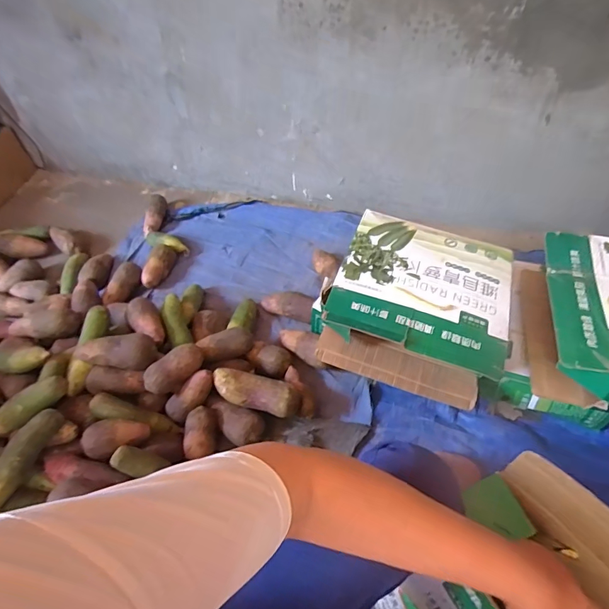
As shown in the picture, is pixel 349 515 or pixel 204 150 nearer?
pixel 349 515

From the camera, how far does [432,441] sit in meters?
0.883

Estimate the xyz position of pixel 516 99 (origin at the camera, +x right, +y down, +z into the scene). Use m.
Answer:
(0.532, -0.513, 1.006)

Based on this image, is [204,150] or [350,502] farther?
[204,150]

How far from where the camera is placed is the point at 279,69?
3.594ft

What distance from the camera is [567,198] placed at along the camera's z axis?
1139 millimetres

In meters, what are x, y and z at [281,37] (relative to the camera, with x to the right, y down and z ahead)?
(-0.059, -0.687, 1.035)

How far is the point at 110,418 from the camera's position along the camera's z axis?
2.696ft

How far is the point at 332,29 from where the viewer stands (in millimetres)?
998

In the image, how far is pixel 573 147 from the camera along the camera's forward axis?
1.044 meters

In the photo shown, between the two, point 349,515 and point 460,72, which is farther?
point 460,72

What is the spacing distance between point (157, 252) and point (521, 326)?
1.009 metres

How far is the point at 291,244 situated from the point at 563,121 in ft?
2.612

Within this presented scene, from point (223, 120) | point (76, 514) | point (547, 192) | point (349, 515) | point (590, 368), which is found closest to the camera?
point (76, 514)

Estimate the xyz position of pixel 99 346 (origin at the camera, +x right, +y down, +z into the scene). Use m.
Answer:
(-0.435, 0.090, 0.852)

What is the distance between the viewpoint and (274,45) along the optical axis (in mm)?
1055

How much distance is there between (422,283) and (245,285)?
57.5cm

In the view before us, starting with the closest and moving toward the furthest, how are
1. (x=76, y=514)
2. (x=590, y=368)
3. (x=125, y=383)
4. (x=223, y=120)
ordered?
(x=76, y=514) < (x=590, y=368) < (x=125, y=383) < (x=223, y=120)

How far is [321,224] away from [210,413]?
74.8 centimetres

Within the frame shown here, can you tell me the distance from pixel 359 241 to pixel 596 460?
67.1 centimetres

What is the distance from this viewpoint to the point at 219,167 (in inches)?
55.35

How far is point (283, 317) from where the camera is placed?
3.604ft

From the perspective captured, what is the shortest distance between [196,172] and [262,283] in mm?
529
